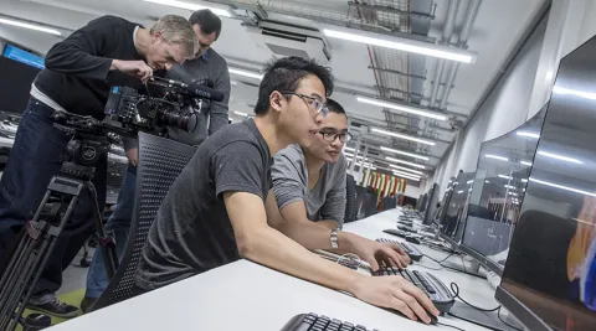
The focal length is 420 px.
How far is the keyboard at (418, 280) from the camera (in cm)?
108.1
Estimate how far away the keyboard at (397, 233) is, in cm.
275.8
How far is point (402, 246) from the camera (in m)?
1.832
